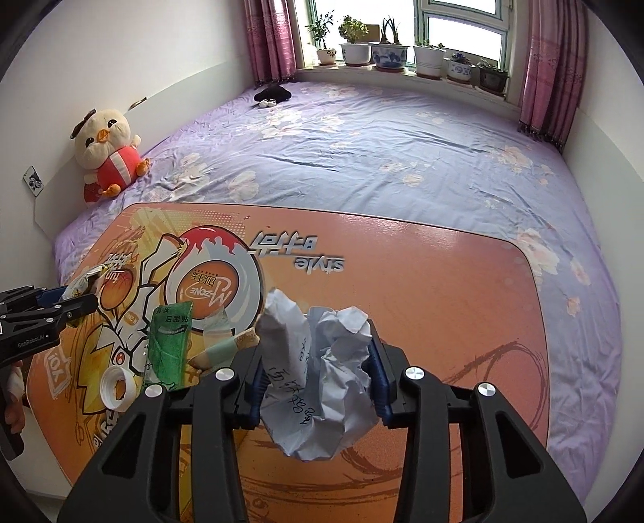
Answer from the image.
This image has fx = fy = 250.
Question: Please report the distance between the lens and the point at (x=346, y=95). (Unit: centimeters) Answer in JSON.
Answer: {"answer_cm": 119.8}

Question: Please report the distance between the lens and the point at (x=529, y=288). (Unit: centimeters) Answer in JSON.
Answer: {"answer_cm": 16.3}

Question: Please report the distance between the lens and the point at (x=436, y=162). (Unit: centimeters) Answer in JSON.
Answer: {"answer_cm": 74.4}

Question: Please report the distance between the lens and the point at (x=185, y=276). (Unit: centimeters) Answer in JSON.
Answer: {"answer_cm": 20.8}

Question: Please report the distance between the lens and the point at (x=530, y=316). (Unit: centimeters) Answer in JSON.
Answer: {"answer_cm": 14.7}

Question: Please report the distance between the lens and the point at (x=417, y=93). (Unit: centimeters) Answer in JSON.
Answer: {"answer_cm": 113.9}

